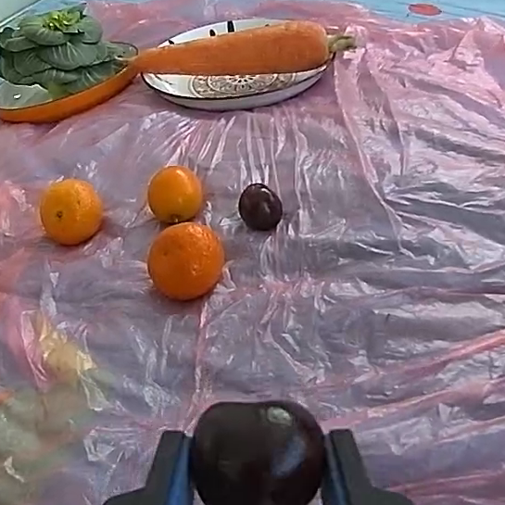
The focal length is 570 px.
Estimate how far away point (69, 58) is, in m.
0.522
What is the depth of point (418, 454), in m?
0.233
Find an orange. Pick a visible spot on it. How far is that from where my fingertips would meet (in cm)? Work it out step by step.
Where the fingertips would meet: pixel (258, 456), depth ≈ 12.9 cm
Orange: pixel (186, 256), depth ≈ 31.6 cm
Ahead = object depth - fingertip depth = 31.6 - 12.9 = 18.7 cm
Right of the fingertips ≈ -3.9 cm
Down from the fingertips ≈ -6.0 cm
Total distance = sqrt(ahead^2 + right^2 + down^2) = sqrt(18.7^2 + (-3.9)^2 + (-6.0)^2) = 20.0 cm
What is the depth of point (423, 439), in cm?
23.8
